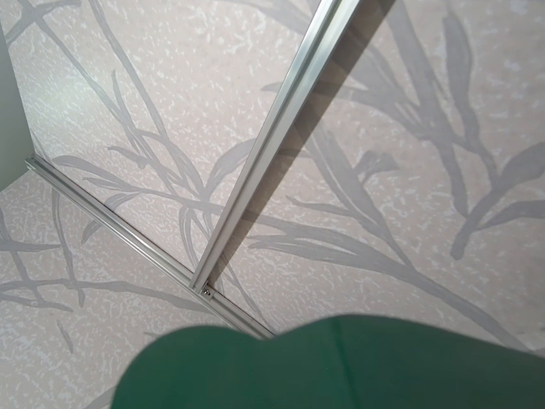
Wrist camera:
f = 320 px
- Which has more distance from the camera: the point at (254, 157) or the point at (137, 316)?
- The point at (137, 316).
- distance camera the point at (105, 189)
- 28.2 in.
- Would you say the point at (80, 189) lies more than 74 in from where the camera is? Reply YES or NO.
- NO.
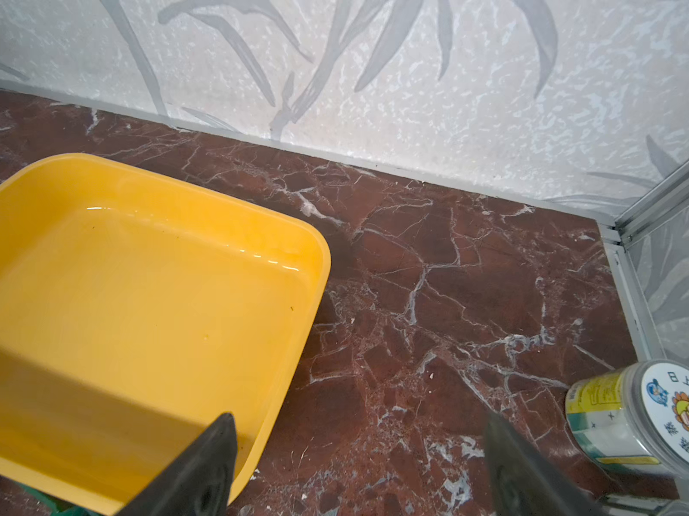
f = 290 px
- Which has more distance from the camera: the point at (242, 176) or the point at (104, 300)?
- The point at (242, 176).
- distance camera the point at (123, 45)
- 17.7 in.
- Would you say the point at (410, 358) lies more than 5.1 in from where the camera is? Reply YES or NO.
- YES.
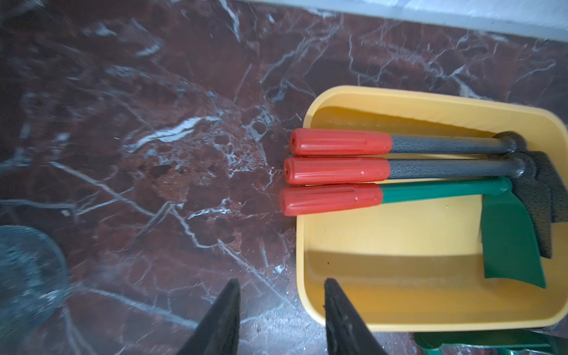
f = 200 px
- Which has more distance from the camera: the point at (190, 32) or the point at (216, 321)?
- The point at (190, 32).
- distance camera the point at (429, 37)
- 12.6 in.
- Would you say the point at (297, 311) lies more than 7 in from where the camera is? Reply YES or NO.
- YES.
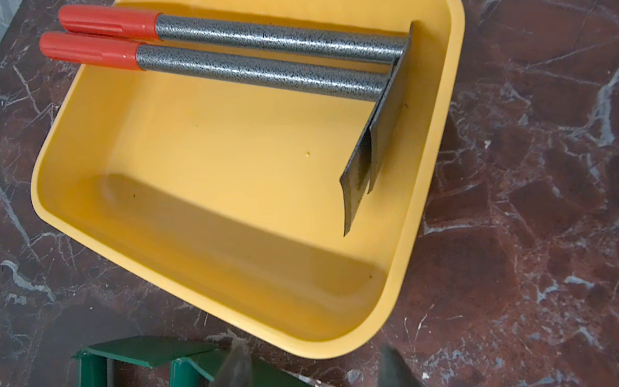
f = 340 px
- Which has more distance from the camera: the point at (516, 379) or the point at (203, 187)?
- The point at (203, 187).
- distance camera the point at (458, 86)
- 10.8 in.
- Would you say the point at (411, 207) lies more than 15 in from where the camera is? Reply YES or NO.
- NO.
